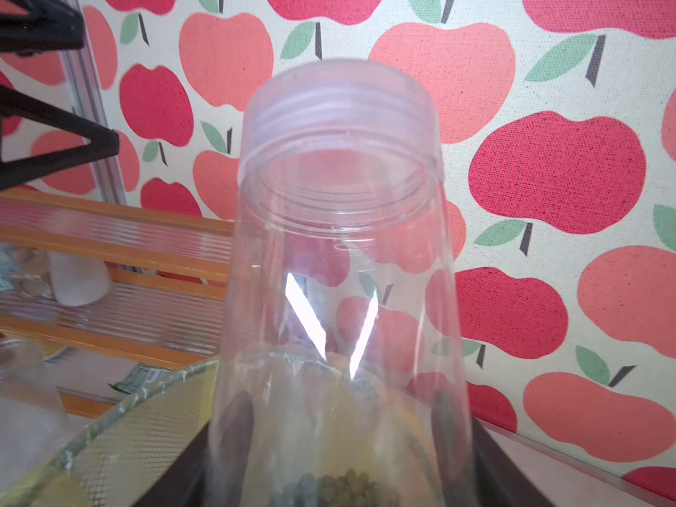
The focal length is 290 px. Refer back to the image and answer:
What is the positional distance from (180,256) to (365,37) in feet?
1.171

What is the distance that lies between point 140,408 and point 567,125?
50.6cm

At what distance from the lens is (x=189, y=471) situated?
0.064 meters

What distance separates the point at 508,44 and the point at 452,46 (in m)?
0.064

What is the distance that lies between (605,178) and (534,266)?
132 millimetres

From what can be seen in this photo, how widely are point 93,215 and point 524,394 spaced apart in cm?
69.0

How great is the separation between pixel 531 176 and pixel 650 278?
19.4 centimetres

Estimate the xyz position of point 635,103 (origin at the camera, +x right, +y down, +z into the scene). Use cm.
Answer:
(33.9, -15.9, 32.0)

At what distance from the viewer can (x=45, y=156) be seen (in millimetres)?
168

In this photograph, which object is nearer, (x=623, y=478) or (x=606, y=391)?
(x=606, y=391)

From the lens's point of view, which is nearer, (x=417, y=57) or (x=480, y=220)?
(x=417, y=57)

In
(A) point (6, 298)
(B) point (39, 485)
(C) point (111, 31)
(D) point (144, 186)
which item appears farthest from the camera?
(D) point (144, 186)

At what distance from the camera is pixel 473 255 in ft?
1.461

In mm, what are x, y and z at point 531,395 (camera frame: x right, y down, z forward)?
(326, 223, 490)

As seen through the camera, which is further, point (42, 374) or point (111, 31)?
point (111, 31)

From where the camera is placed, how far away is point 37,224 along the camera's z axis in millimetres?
324

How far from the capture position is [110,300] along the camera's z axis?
1.434ft

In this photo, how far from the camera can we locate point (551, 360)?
457 mm

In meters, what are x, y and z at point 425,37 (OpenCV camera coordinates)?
(0.114, -0.265, 0.368)

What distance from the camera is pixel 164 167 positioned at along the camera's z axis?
1.952 feet

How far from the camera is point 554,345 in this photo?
0.447m

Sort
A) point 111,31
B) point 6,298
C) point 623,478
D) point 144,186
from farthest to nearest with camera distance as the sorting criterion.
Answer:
point 144,186 > point 111,31 > point 623,478 > point 6,298

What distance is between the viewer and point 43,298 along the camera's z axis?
420 millimetres
